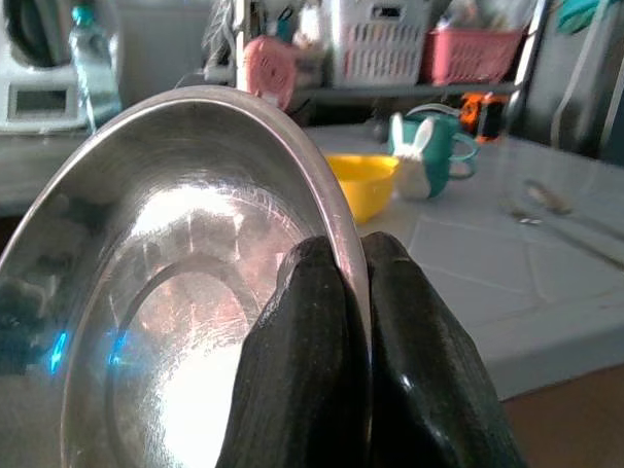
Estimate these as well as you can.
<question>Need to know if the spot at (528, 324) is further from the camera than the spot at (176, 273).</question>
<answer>Yes.</answer>
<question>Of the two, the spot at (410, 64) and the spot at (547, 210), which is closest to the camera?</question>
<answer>The spot at (547, 210).</answer>
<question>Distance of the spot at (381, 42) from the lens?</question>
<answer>0.928 m.</answer>
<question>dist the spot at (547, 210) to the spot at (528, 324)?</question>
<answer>0.253 m.</answer>
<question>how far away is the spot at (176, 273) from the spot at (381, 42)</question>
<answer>0.910 m.</answer>
